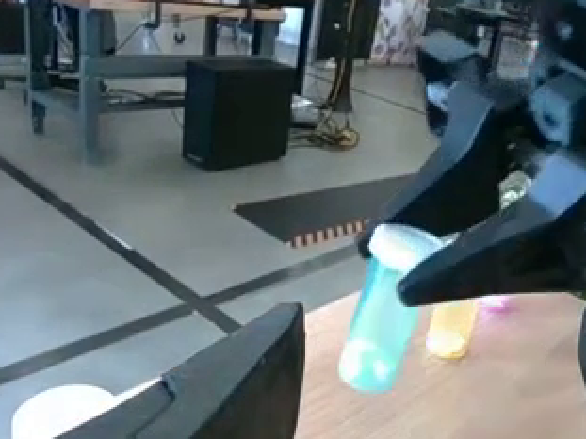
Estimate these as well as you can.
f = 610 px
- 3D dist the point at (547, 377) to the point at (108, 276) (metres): 2.15
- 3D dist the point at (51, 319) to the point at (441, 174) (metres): 1.99
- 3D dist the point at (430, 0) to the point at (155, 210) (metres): 4.07
